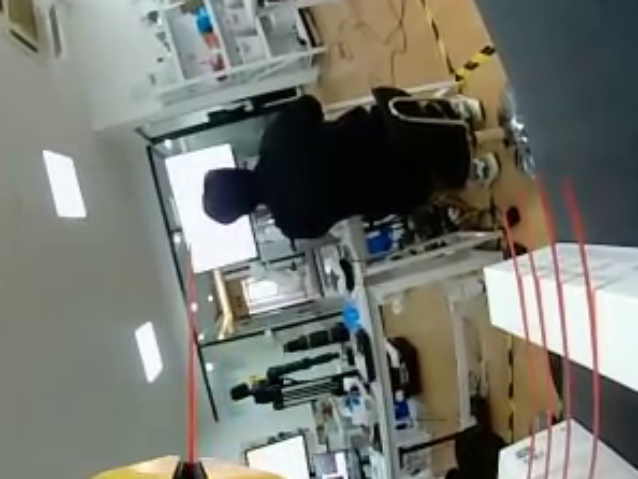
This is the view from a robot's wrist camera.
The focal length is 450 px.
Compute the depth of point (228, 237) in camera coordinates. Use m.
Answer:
2.3
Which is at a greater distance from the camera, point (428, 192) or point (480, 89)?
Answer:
point (480, 89)
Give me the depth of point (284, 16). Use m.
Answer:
4.4
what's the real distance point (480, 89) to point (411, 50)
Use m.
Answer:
0.7
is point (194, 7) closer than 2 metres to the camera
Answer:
No
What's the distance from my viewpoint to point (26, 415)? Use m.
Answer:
2.0
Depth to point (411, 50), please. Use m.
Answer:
2.4
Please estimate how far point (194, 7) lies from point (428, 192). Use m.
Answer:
3.9
